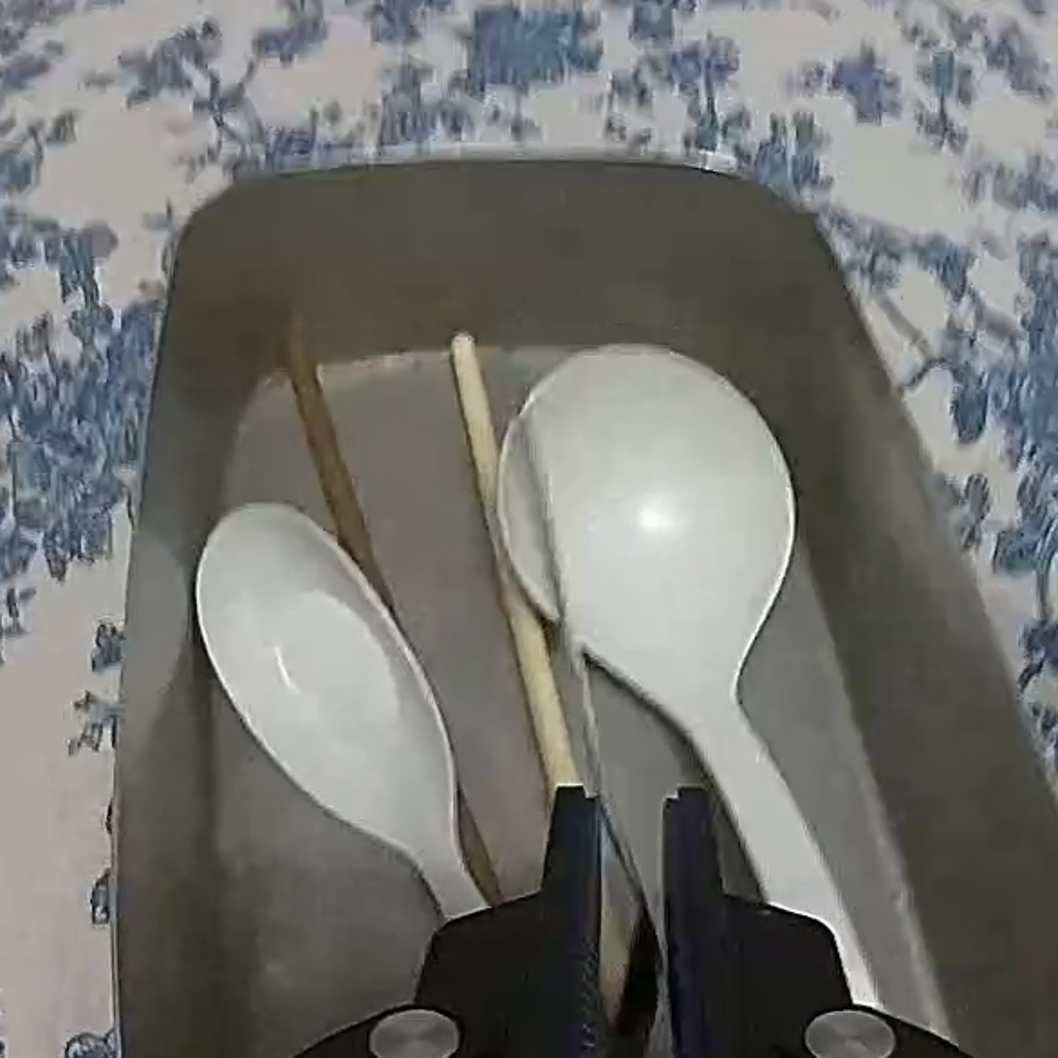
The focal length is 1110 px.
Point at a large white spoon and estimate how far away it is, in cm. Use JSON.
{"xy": [661, 511], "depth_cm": 20.5}
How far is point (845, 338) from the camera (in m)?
0.205
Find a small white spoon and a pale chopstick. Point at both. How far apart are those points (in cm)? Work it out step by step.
Small white spoon: at (318, 656), depth ≈ 18.1 cm
Pale chopstick: at (511, 594), depth ≈ 20.5 cm
Difference in the image plane ≈ 3.2 cm
Depth difference = 20.5 - 18.1 = 2.4 cm
Total distance = √(difference in the image plane² + depth difference²) = √(3.2² + 2.4²) = 4.0 cm
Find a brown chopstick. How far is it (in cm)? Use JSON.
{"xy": [336, 475], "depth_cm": 22.1}
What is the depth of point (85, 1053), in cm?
14.9
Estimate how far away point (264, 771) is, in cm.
18.2
